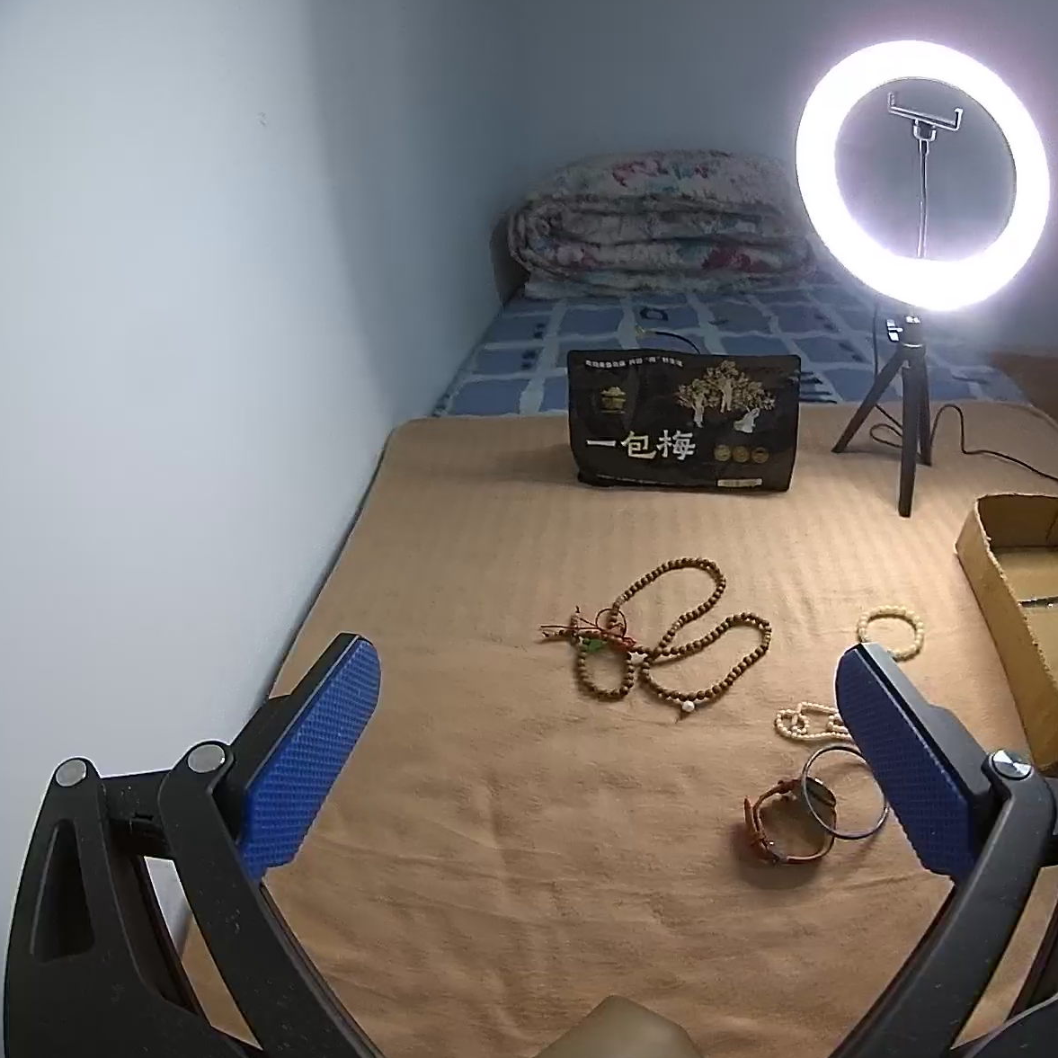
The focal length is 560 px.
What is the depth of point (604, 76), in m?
1.232
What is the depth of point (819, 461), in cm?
60.6
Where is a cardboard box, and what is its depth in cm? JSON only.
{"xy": [1046, 556], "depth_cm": 42.5}
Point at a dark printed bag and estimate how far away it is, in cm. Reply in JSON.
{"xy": [652, 414], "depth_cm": 55.3}
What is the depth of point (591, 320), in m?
1.076
